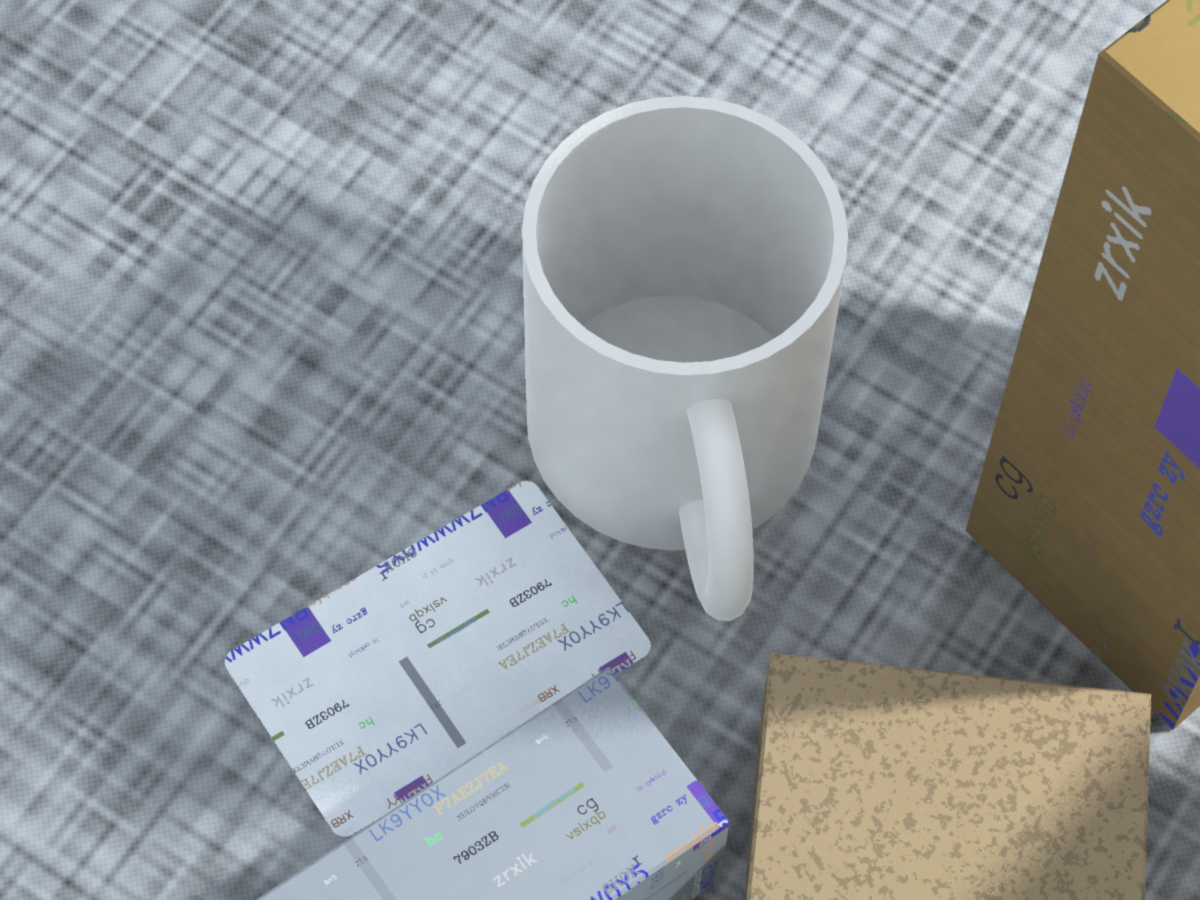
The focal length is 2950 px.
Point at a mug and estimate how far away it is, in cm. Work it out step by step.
Position in the image: (683, 282)
Endpoints: (525, 328), (826, 377)
Span in the image = √((826 - 525)² + (377 - 328)²) = 305 px
True span ≈ 6.9 cm
Depth = focal length · true span / span in the image = 2950 · 6.9 / 305 = 66.7 cm
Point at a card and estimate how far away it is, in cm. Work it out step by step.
Position in the image: (434, 656)
Endpoints: (280, 750), (591, 560)
Span in the image = √((591 - 280)² + (750 - 560)²) = 364 px
True span ≈ 8.6 cm
Depth = focal length · true span / span in the image = 2950 · 8.6 / 364 = 69.7 cm
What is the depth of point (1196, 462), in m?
0.592
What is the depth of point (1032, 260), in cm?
73.8
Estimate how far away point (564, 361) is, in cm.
64.1
